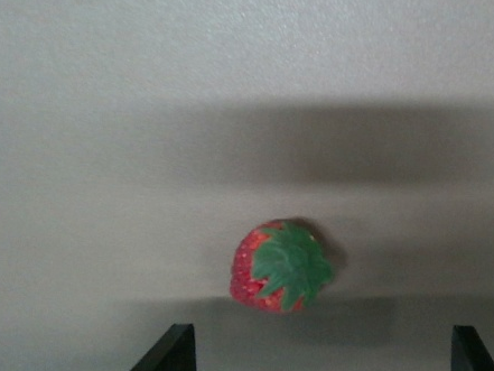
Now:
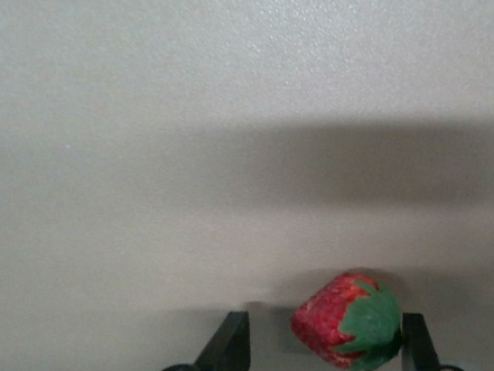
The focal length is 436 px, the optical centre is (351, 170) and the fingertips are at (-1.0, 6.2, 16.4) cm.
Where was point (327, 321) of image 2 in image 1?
[243, 272]
